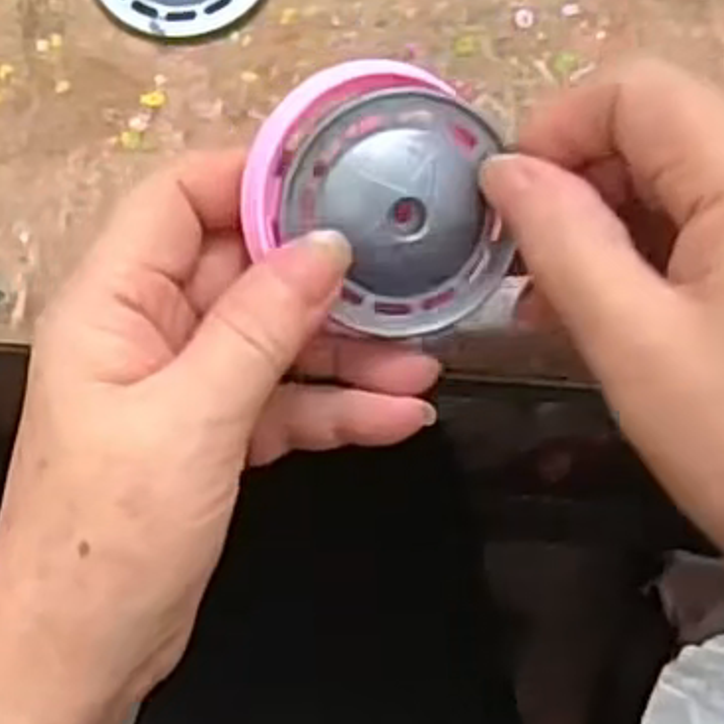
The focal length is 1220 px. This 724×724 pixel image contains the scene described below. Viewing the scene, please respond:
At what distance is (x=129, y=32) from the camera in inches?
14.70

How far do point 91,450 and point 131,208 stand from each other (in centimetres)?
6.0

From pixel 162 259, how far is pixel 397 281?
0.056 metres

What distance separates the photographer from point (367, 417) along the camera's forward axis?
304 mm

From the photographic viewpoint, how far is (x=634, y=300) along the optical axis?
0.257m

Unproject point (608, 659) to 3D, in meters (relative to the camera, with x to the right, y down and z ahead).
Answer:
(0.104, 0.126, 0.526)

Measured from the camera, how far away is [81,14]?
1.235 feet

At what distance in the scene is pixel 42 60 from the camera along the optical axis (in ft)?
1.215

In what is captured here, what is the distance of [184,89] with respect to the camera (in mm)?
367

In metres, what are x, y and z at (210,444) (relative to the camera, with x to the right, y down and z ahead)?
(-0.033, 0.018, 0.261)

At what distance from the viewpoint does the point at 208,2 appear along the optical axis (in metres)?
0.373

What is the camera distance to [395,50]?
1.231 ft

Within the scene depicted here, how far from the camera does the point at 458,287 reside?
29.6cm

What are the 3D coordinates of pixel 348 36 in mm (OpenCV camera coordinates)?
(-5, -101, 377)
